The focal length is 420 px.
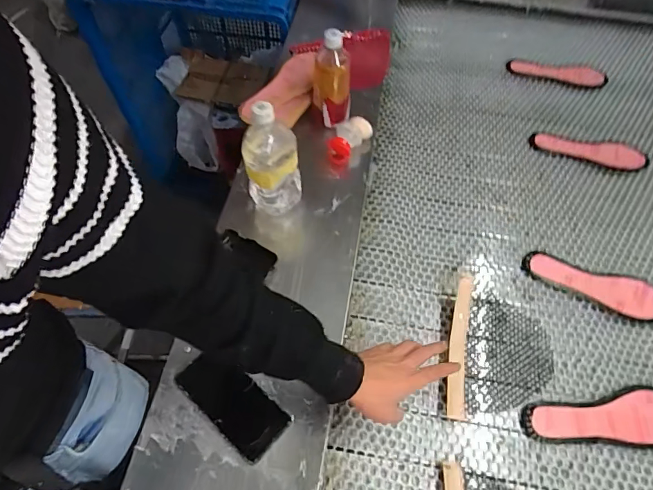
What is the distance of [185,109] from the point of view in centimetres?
148.5

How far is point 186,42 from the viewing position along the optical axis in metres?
1.646

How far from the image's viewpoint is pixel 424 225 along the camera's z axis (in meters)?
0.788

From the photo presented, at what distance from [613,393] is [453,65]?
0.766 metres

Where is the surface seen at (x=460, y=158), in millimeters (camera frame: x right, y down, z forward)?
(277, -180, 877)

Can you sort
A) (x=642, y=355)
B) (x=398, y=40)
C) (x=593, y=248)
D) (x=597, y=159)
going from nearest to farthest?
(x=642, y=355)
(x=593, y=248)
(x=597, y=159)
(x=398, y=40)

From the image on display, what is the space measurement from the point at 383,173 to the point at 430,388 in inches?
16.37

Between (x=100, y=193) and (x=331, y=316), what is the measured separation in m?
0.496

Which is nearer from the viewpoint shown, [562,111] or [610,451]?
[610,451]

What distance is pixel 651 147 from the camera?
2.932 feet

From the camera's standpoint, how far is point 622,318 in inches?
27.27

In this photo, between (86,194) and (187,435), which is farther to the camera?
(187,435)

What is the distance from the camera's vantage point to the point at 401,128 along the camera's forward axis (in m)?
0.914

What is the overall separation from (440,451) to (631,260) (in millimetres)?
491

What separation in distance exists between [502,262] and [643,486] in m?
0.364

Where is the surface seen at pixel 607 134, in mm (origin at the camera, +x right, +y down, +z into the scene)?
(604, -237, 911)

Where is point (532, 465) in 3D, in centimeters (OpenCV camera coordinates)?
(28.7, 30.6, 58.8)

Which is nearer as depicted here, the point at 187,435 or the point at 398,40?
the point at 187,435

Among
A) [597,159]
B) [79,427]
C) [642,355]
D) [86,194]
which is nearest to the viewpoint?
[86,194]

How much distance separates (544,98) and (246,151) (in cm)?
73.8

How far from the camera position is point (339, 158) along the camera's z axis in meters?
0.817

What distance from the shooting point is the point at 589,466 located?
1.923ft

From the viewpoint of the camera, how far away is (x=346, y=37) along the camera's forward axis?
100.1 centimetres
